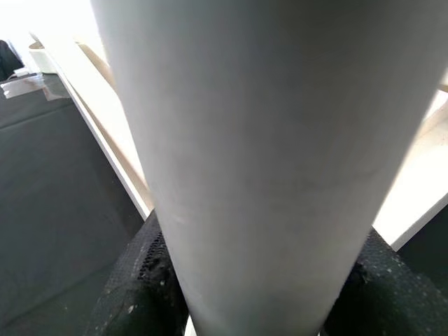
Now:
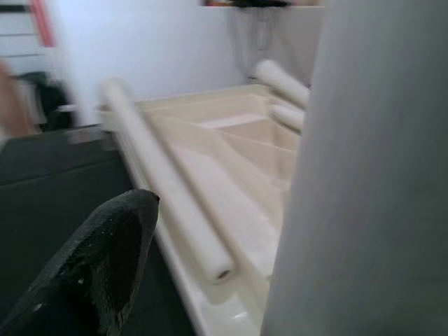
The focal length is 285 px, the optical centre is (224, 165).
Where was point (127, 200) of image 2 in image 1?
on the gripper
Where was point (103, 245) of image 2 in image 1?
on the gripper
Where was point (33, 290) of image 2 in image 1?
on the gripper
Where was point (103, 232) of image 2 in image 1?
on the gripper
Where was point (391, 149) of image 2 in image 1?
out of view
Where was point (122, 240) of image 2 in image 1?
on the gripper
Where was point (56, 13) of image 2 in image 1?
out of view
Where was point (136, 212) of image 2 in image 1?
on the gripper
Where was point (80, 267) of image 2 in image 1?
on the gripper
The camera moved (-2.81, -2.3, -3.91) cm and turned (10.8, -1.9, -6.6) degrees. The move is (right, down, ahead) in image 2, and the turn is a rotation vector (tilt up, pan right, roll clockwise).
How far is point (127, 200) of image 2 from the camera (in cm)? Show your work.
In image 1: it moves with the camera, so can't triangulate
Estimated depth ~ 8.3 cm
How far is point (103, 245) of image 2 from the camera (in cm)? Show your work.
In image 1: it moves with the camera, so can't triangulate
Estimated depth ~ 6.6 cm
